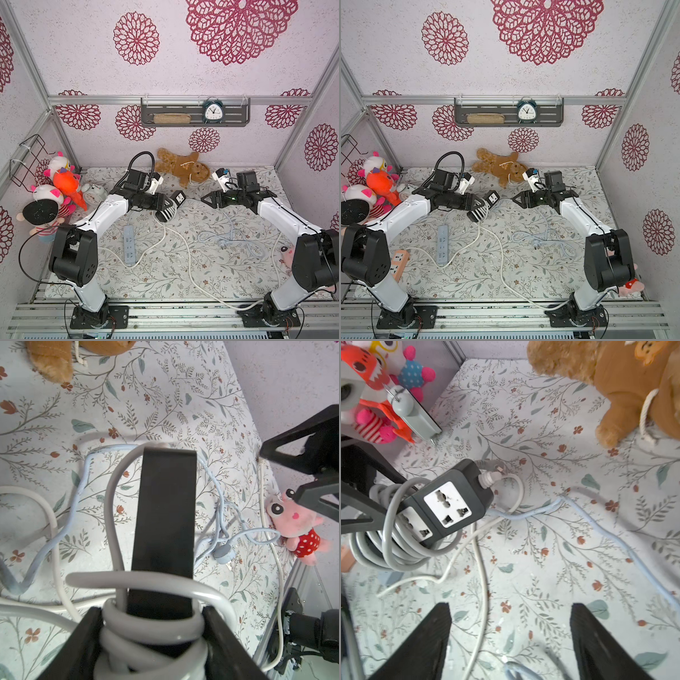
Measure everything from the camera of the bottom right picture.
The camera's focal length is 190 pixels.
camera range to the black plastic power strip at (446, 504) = 0.175 m
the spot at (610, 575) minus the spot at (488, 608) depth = -0.059 m
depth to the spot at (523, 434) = 0.388 m
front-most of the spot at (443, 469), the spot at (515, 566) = The spot at (515, 566)
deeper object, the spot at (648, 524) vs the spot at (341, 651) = The spot at (341, 651)
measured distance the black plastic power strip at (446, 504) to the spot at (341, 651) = 0.471 m
